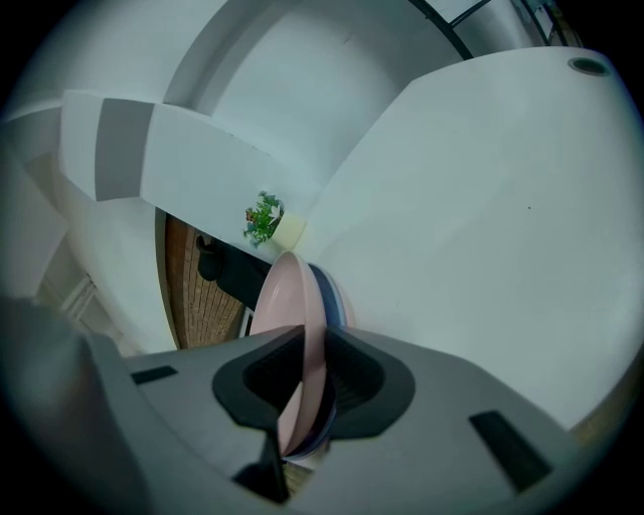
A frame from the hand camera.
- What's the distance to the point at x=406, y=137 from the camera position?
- approximately 22 cm
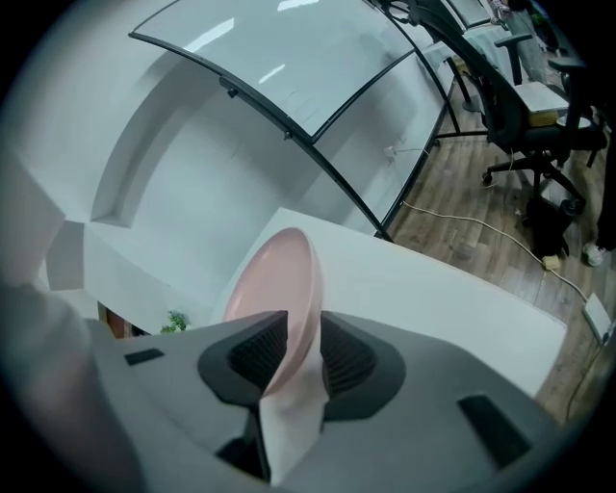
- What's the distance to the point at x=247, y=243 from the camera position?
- approximately 72 cm
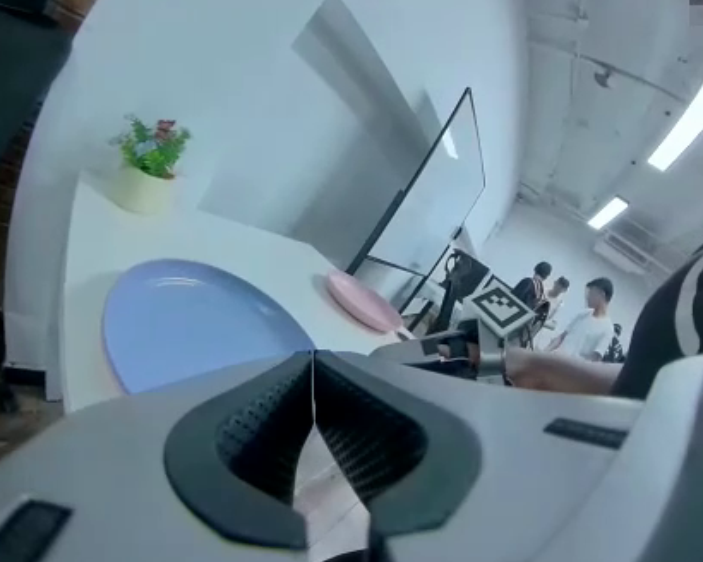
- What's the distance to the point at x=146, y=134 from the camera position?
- approximately 32 cm
